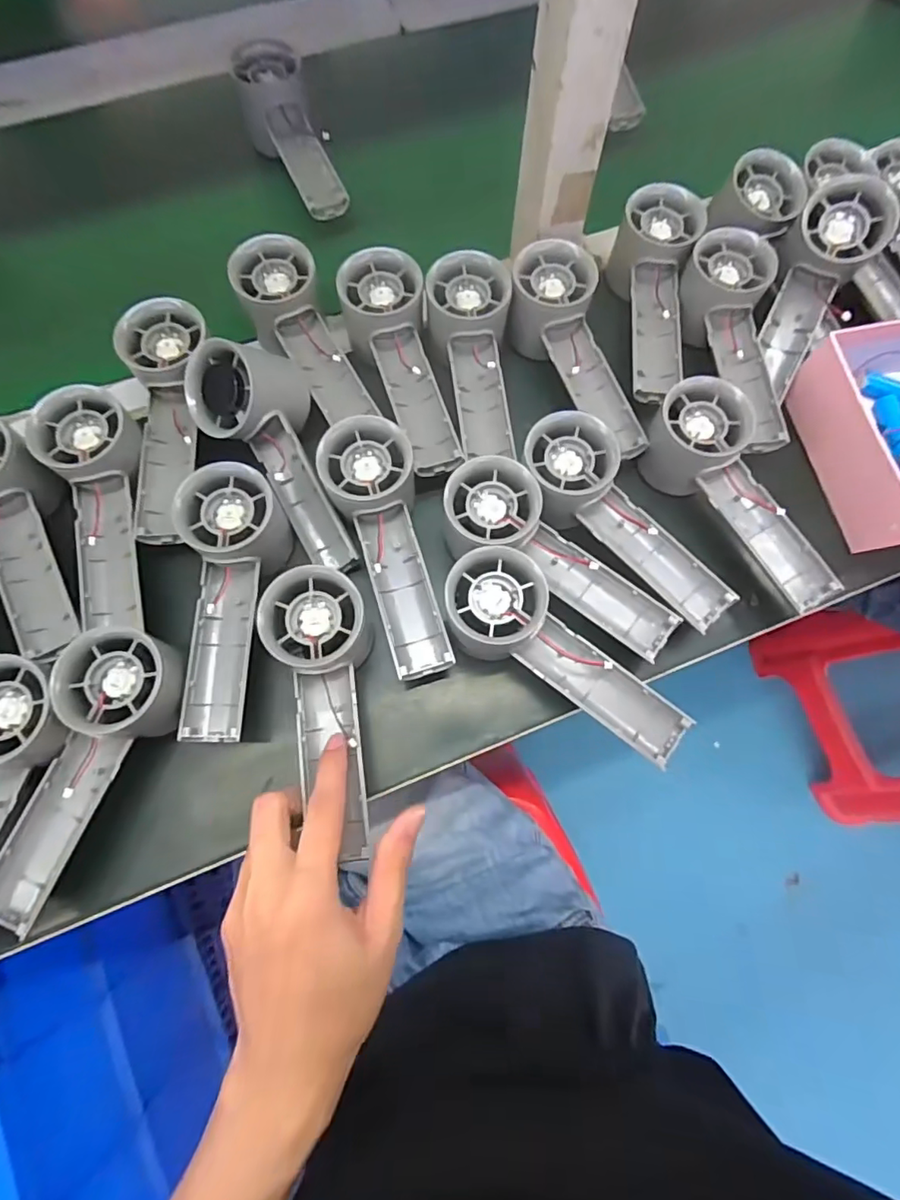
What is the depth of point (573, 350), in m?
0.369
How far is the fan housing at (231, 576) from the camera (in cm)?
32.4
